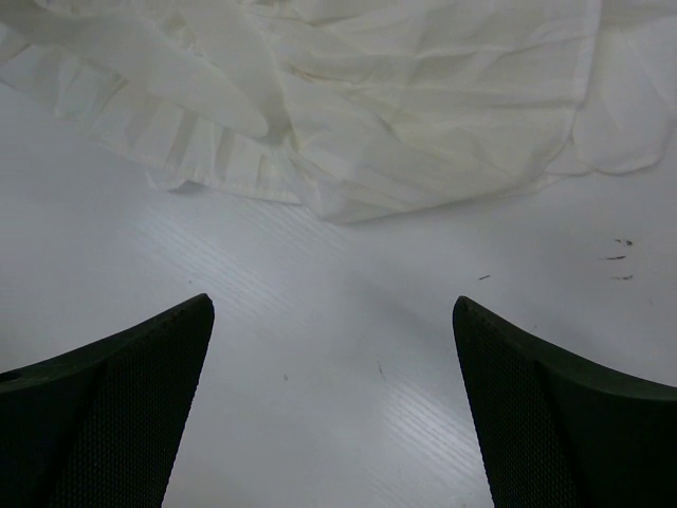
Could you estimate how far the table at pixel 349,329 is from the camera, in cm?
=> Roughly 29.5 centimeters.
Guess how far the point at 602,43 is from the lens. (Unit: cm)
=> Its depth is about 24.3 centimeters.
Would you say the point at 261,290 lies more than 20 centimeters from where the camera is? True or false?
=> True
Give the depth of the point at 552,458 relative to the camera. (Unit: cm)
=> Roughly 7.6 centimeters from the viewpoint.
